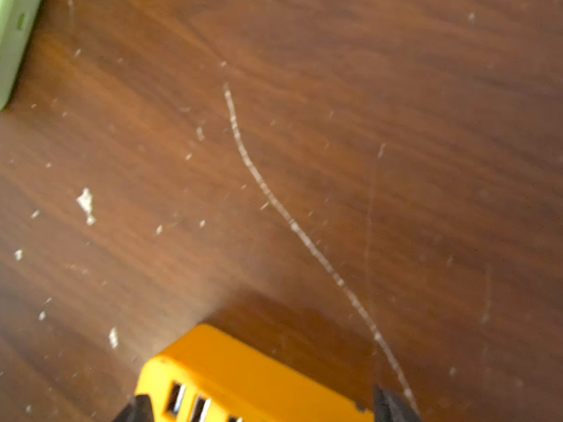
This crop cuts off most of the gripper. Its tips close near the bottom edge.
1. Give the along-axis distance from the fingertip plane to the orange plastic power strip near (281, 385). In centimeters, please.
1.9 centimetres
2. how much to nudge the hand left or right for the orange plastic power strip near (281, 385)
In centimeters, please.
right by 0.9 centimetres
